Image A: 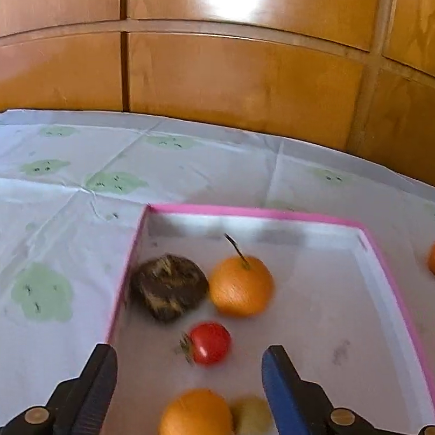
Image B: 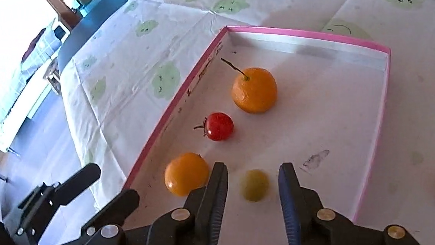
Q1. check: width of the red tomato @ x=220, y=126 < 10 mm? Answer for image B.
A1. No

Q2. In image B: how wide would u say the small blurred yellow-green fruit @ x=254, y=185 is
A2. It measures about 22 mm.

